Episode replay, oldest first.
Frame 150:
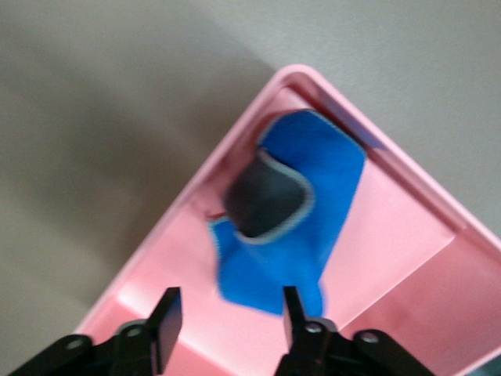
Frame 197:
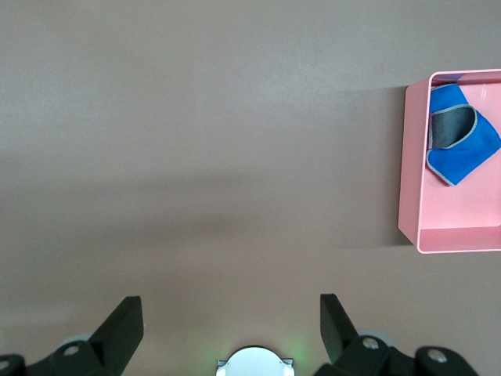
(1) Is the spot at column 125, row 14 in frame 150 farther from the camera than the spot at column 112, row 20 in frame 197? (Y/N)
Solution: N
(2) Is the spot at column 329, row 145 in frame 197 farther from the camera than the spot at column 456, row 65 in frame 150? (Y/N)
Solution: Y
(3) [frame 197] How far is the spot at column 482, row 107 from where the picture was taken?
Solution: 23.6 inches
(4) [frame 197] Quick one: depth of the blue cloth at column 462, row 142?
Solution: 22.2 inches
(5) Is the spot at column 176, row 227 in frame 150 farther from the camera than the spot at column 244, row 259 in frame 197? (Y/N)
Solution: N
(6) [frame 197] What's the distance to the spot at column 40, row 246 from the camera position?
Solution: 27.1 inches
